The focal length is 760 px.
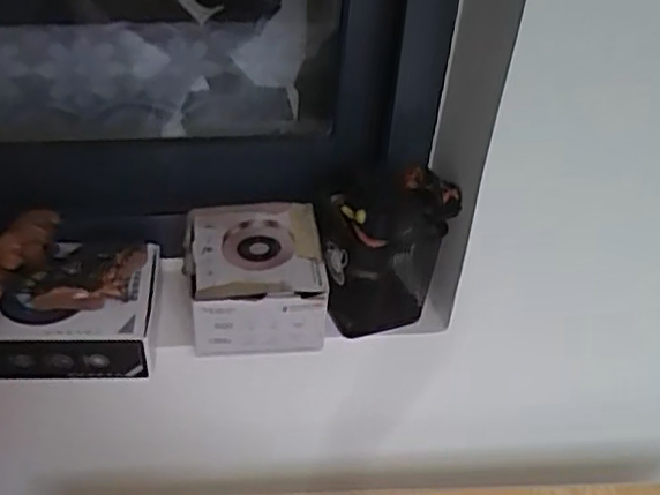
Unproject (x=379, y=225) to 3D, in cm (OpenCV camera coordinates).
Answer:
(3.4, -1.5, 53.5)

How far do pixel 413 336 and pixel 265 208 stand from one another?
159mm

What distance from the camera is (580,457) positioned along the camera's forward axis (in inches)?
29.39

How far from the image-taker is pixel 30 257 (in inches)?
21.29

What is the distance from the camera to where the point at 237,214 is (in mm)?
587

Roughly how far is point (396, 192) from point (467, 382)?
20.4 centimetres

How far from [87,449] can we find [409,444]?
296 millimetres

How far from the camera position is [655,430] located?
0.78 meters

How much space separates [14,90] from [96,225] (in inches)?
16.33

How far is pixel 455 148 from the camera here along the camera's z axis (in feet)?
2.08

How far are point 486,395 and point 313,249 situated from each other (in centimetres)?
23.5

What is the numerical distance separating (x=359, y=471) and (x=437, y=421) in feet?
0.30

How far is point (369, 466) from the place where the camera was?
2.344 feet

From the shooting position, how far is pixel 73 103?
37.75 inches

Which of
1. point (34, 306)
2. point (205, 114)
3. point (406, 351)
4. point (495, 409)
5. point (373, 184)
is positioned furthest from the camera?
point (205, 114)

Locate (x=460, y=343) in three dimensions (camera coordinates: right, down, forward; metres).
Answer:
(0.109, 0.080, 0.638)

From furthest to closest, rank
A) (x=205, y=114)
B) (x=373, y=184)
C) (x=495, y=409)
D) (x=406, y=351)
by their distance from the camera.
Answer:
(x=205, y=114), (x=495, y=409), (x=406, y=351), (x=373, y=184)

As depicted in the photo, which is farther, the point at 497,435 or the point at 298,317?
the point at 497,435

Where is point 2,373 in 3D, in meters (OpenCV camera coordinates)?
(-0.236, 0.091, 0.534)

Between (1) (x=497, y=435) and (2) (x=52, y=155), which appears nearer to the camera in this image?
(2) (x=52, y=155)

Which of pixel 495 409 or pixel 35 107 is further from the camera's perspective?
pixel 35 107

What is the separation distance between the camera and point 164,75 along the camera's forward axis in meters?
0.93

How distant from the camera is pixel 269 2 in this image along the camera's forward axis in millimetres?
1255
